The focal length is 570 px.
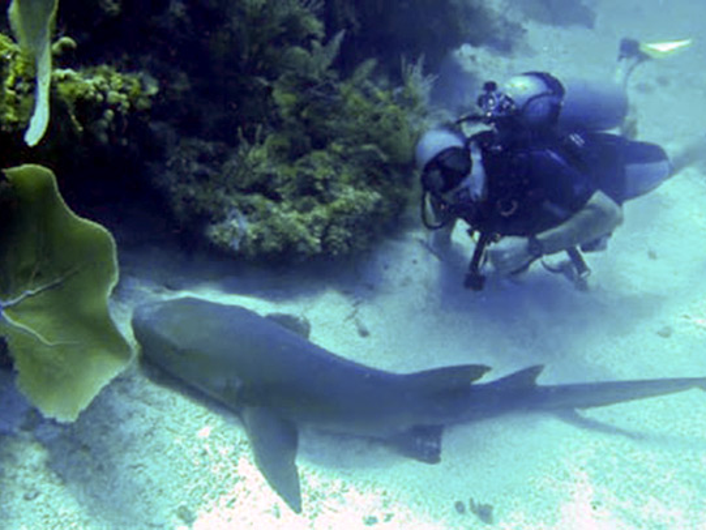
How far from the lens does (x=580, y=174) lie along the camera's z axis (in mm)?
5729

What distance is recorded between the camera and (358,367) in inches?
177

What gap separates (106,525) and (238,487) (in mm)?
892

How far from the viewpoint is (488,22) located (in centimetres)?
1314

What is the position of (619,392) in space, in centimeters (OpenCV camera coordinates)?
(252, 120, 538)

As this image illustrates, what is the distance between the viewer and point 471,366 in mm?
4594

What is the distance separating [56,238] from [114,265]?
34 cm

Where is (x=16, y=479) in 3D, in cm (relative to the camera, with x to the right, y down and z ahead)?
(-184, 117, 318)

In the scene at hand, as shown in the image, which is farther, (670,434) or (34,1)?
(670,434)

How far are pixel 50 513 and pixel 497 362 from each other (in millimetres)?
4266

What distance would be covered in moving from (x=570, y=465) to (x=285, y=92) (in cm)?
458

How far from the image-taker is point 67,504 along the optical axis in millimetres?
3221

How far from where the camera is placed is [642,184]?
6.99m

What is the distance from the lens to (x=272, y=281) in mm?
5687

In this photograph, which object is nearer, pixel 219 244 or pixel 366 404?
pixel 366 404

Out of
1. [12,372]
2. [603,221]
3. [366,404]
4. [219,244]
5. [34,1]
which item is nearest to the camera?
[34,1]

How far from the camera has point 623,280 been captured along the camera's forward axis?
7.71 metres

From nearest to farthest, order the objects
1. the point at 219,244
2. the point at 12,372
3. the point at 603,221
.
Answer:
1. the point at 12,372
2. the point at 219,244
3. the point at 603,221

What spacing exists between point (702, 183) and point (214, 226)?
954cm

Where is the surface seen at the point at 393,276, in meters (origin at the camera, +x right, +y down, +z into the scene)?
(0.45, 0.12, 6.31)

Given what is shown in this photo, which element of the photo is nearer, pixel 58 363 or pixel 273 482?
pixel 58 363

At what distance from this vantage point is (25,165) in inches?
119

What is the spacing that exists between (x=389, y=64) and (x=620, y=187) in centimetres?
408
